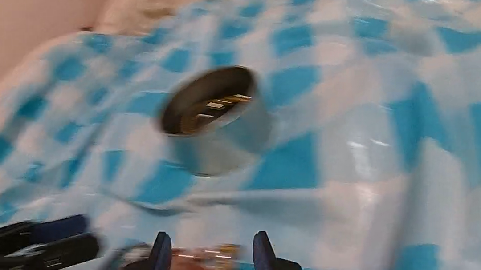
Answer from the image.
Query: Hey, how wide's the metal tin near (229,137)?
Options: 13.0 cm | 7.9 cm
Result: 7.9 cm
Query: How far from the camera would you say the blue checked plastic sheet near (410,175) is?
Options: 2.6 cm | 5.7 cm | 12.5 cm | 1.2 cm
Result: 12.5 cm
